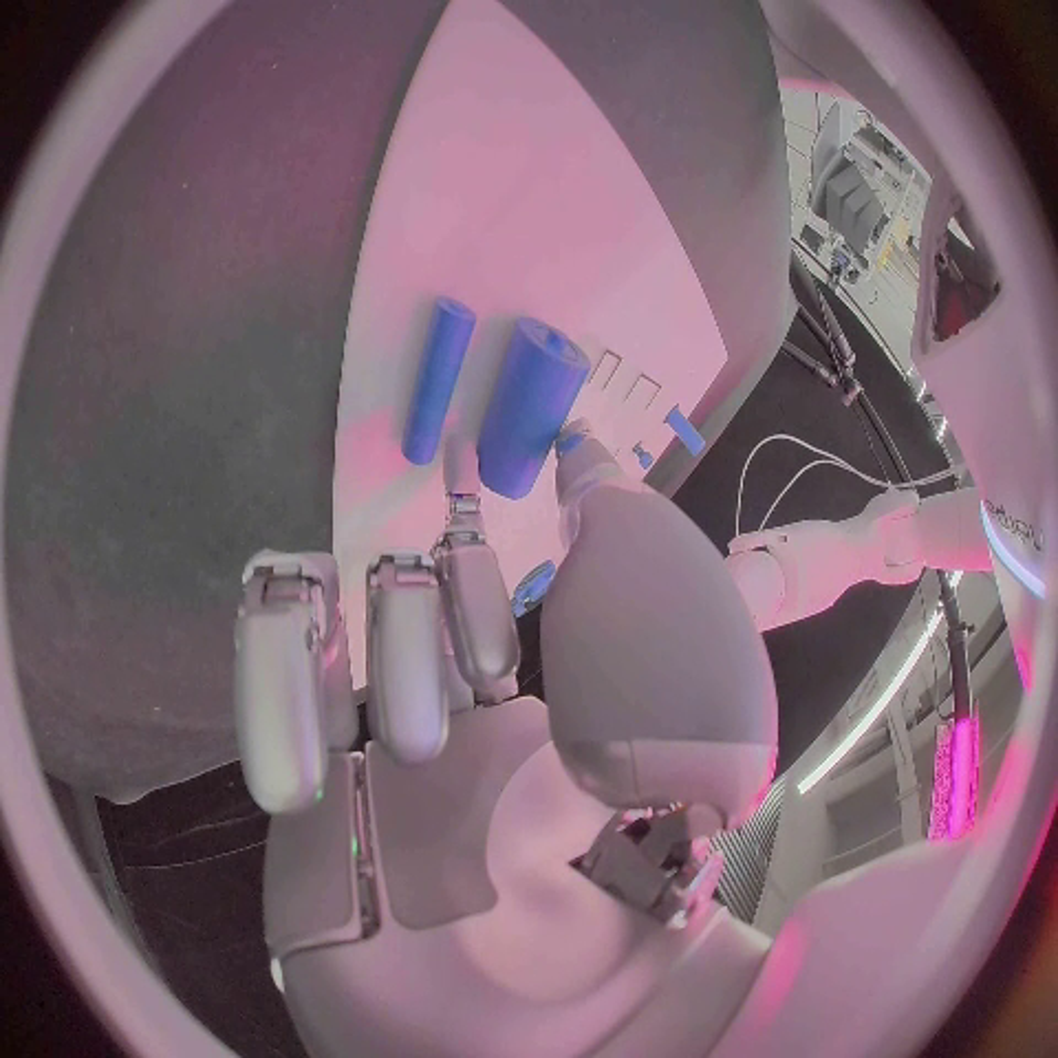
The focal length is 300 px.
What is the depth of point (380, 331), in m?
0.082
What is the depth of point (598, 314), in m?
0.133
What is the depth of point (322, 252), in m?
0.058
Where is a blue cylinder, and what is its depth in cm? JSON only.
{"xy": [541, 375], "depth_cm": 10.3}
